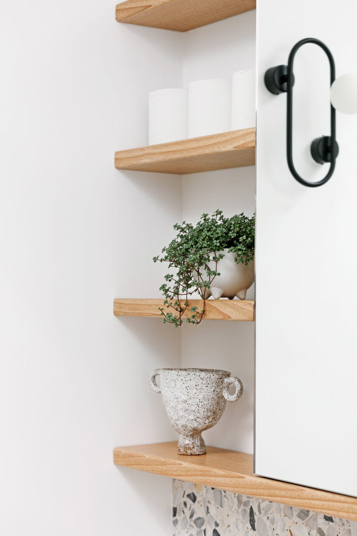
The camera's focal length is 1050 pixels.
* **the speckled ceramic vase at 195,402 width across (meters):** 0.15
* **the black oval light fixture major axis length (meters):** 0.22
* **true length of the toilet paper roll at 244,99 (meters):** 0.10
* **the wooden floating shelf at 209,313 actual length (meters):** 0.24
* **larger camera distance the speckled ceramic vase at 195,402 or the black oval light fixture:** speckled ceramic vase
